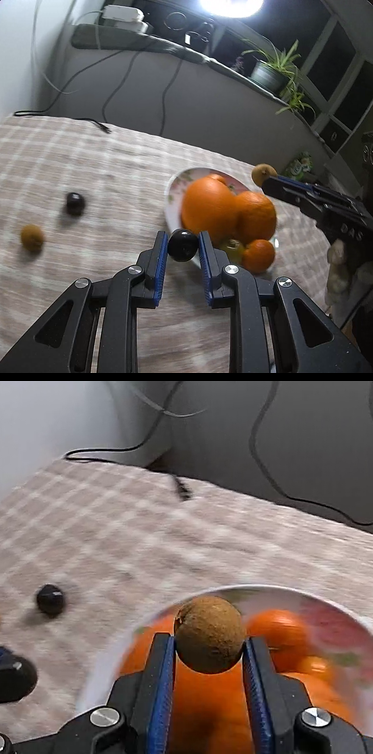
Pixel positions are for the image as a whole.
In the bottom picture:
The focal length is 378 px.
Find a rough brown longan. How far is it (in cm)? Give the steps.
Pixel: (210, 634)
Endpoints: (206, 595), (214, 674)
Size in pixels = sqrt((214 - 206)^2 + (674 - 595)^2) = 79 px
True size ≈ 2.6 cm
Distance = focal length * true size / size in pixels = 378 * 2.6 / 79 = 12.4 cm
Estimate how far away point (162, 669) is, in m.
0.099
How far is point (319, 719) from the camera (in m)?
0.077
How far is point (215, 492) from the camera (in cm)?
37.8
